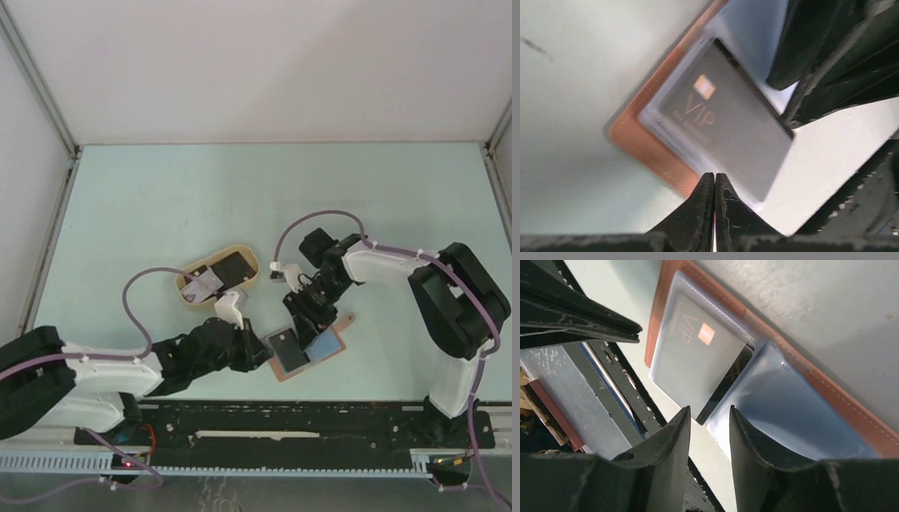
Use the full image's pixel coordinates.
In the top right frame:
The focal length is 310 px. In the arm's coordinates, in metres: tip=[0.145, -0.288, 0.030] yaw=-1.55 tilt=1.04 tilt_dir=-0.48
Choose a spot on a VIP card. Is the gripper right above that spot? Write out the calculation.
VIP card: at (727, 124)
Spot straight below the gripper: (686, 175)
Gap right in the image ≈ 0.020 m
Gap up in the image ≈ 0.028 m
Image right, in the arm's axes = (cos(yaw), sin(yaw)) = (cos(-1.55), sin(-1.55)) = (0.021, -1.000)
Image up, in the arm's axes = (-sin(yaw), cos(yaw)) = (1.000, 0.021)
Move = gap right * image right + gap up * image up = 0.020 * (0.021, -1.000) + 0.028 * (1.000, 0.021) = (0.028, -0.019) m
Goal = tip + move = (0.145, -0.288) + (0.028, -0.019) = (0.173, -0.307) m
Distance to move = sqrt(0.028^2 + (-0.019)^2) = 0.034 m
Lined up (within 0.02 m)? 0.034 >= 0.02, so no
